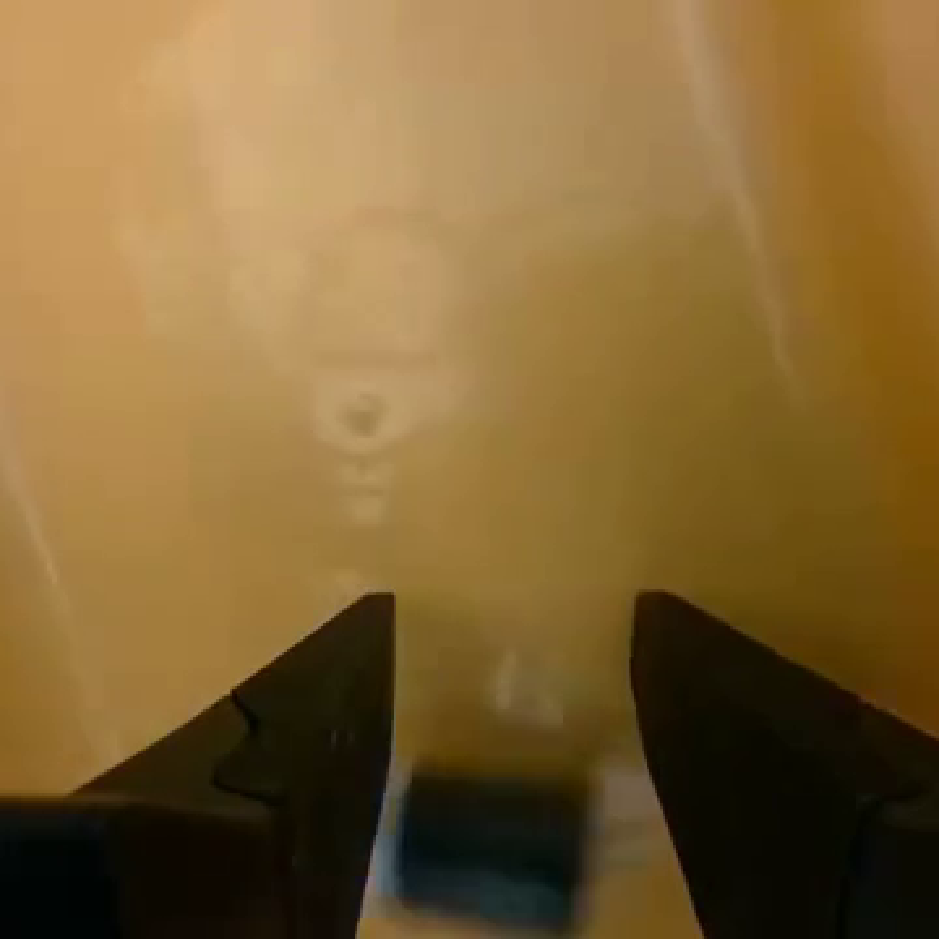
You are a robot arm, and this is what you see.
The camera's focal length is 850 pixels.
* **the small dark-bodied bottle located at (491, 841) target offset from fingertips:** Left: 0 centimetres, then down: 3 centimetres, then back: 1 centimetre
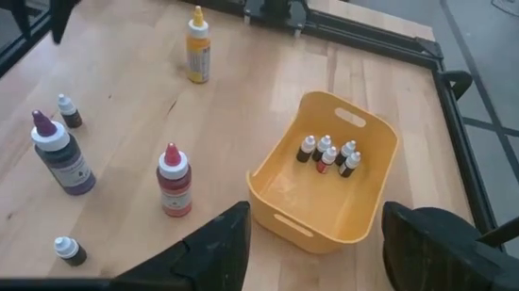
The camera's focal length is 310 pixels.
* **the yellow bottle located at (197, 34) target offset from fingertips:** Left: 13 centimetres, then up: 8 centimetres, then forward: 38 centimetres
